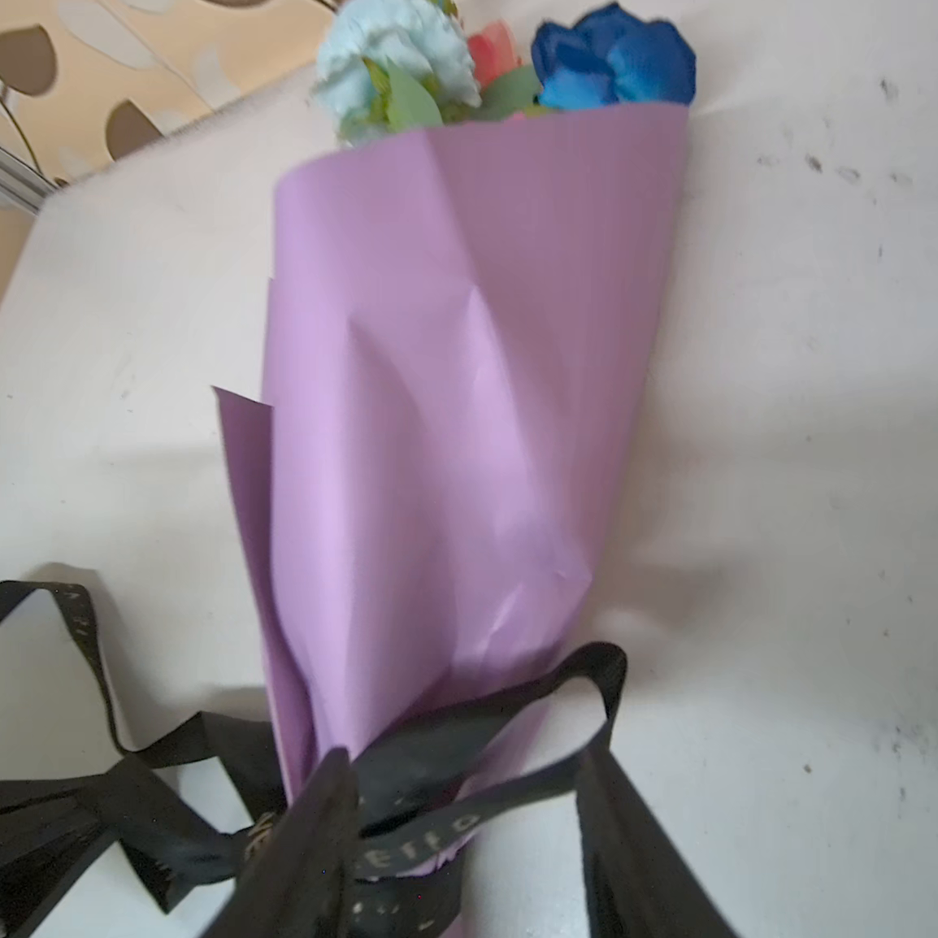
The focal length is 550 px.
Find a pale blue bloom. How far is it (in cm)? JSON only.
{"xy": [392, 28], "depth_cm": 23.7}
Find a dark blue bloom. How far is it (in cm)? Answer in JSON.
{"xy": [614, 59], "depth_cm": 23.0}
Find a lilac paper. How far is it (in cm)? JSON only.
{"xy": [473, 249], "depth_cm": 14.0}
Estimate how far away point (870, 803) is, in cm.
15.9
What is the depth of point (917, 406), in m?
0.18
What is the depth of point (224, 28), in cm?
47.6
